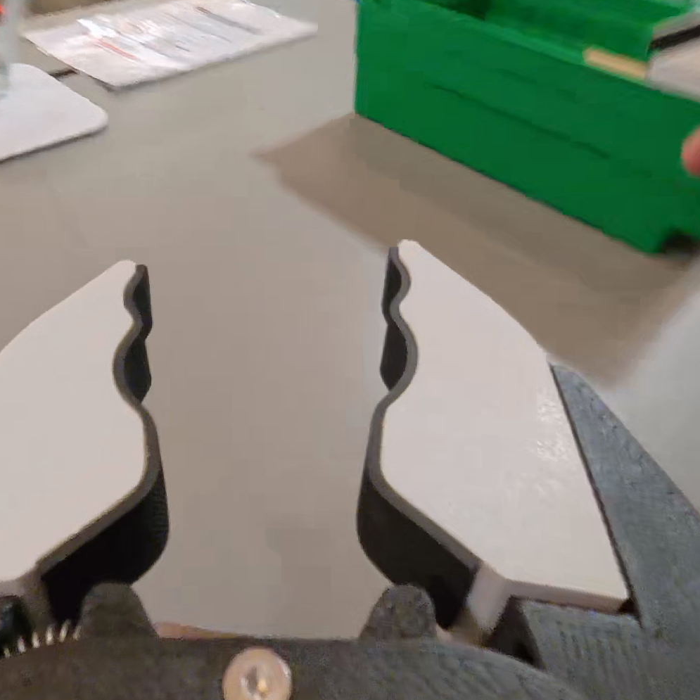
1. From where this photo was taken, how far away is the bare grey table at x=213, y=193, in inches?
Looks like 14.9 inches.
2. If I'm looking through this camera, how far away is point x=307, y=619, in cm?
Approximately 20.9 centimeters.
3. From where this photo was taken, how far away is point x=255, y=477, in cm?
Depth: 24.1 centimeters.
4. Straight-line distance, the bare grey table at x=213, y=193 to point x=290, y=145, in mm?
Somewhere around 96 millimeters.
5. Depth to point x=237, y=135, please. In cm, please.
About 44.1 centimeters from the camera.
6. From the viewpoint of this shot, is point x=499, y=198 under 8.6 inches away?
nope
